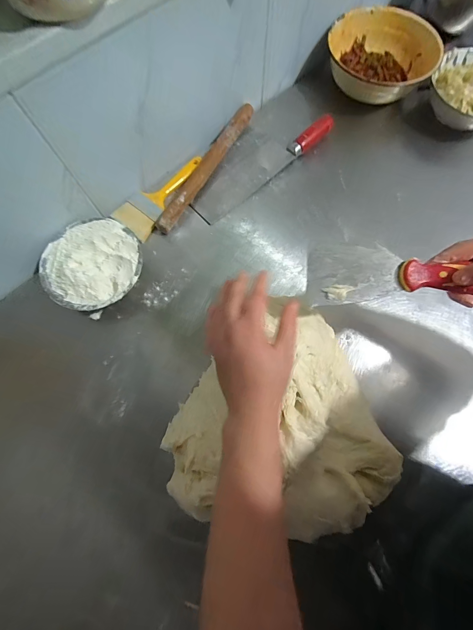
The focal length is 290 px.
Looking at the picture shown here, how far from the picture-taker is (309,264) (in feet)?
1.03

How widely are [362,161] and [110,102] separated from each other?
461mm

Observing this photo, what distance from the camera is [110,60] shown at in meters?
0.35

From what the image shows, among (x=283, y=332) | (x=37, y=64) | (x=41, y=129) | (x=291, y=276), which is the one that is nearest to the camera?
(x=283, y=332)

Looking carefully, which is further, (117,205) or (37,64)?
(117,205)

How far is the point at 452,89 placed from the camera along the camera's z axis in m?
0.52

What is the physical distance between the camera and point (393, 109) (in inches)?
23.02

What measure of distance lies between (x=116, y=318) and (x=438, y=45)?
0.77 meters

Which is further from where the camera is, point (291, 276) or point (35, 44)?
point (291, 276)

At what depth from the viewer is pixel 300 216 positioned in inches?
20.28

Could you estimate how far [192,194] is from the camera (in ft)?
1.63

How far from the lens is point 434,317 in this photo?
0.48 metres

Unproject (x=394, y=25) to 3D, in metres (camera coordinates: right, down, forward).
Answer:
(0.317, -0.580, 0.571)

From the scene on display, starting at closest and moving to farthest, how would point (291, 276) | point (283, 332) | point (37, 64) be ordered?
1. point (283, 332)
2. point (37, 64)
3. point (291, 276)

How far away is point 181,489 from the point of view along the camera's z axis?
314 mm

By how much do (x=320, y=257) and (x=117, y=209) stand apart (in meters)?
0.37

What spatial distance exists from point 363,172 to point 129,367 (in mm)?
566

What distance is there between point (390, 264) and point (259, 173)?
0.32 m

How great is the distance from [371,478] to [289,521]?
0.367 ft

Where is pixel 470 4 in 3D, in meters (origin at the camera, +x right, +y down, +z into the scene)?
(0.464, -0.616, 0.567)

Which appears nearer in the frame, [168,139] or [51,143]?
[51,143]

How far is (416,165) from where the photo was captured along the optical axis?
0.60 m

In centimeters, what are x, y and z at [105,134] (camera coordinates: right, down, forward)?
(-19.1, -26.4, 41.7)
